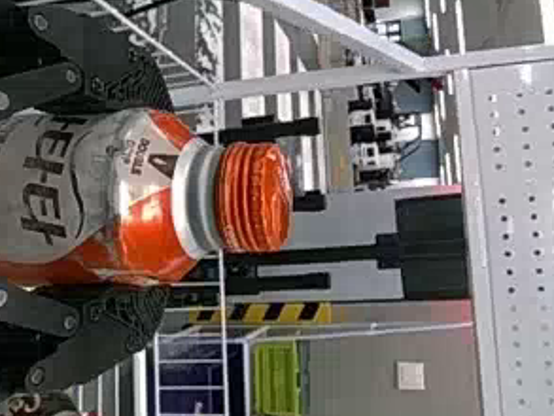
The estimated depth of the spot at [432, 231] from the camera is 1.3 m.
The camera sees the spot at [416, 154] at a depth of 7.6 m.
The 3D distance between the spot at [524, 61] and the spot at [416, 154] comes to 7.7 m.
The camera depth at the spot at [309, 224] is 2.1 m.
The distance of the spot at [454, 237] from the spot at [490, 290] is about 1.0 m.
The distance between the lens and the spot at [524, 61] is 0.3 m.
